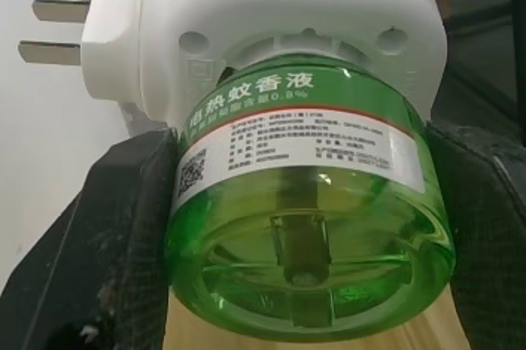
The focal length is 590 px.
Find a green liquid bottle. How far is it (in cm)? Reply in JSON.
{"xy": [309, 234], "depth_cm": 7.6}
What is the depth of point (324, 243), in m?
0.077
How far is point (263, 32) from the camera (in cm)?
10.4
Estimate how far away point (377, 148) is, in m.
0.077
